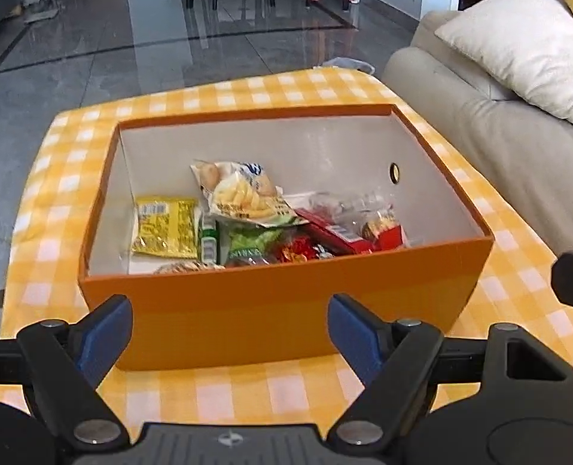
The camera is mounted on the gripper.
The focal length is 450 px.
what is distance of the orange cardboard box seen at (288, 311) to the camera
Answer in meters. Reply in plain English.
Close to 0.301 m.
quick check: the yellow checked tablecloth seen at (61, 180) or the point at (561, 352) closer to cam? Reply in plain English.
I'd say the point at (561, 352).
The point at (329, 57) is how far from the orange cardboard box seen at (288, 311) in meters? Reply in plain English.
About 1.872 m apart.
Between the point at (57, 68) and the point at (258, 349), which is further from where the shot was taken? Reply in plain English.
The point at (57, 68) is the more distant one.
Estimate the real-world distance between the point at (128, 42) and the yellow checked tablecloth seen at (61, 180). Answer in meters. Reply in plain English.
Close to 1.933 m.
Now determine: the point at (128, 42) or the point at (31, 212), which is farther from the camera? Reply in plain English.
That's the point at (128, 42).
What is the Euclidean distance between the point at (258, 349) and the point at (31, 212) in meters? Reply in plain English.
It's about 0.331 m.
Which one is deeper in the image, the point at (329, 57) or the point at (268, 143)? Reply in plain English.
The point at (329, 57) sits farther back.
